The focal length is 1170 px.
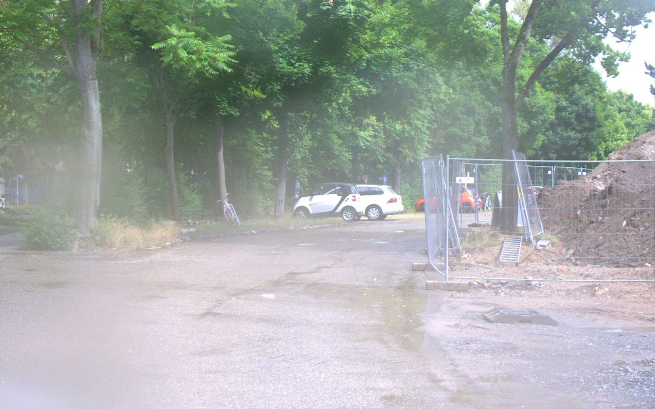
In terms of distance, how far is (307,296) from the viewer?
1720 centimetres

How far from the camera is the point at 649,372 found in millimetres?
10617

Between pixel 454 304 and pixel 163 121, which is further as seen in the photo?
pixel 163 121

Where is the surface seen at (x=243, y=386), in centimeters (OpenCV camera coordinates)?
(-67, 152, 958)

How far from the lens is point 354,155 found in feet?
169

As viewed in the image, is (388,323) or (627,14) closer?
(388,323)

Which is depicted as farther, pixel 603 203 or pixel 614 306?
pixel 603 203

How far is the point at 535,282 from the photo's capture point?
63.6ft

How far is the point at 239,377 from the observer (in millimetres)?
9896

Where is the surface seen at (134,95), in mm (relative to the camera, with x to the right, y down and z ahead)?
(-4264, -2318, 26076)

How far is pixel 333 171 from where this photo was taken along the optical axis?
5392cm

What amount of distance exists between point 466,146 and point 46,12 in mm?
48998

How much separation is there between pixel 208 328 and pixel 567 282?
25.1ft

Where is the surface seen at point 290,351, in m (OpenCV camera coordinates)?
(-0.35, 1.49, 11.60)

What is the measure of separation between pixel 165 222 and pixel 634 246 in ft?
38.8

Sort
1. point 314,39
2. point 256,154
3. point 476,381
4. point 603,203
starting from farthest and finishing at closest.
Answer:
point 256,154, point 314,39, point 603,203, point 476,381

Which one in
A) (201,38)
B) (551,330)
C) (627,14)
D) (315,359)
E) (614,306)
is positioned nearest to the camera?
(315,359)

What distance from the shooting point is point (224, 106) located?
113ft

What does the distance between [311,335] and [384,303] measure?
358 cm

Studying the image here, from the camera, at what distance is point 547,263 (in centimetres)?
2282

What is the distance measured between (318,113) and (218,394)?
28634mm

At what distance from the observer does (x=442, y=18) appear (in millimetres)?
29381

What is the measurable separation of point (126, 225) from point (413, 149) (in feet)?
116
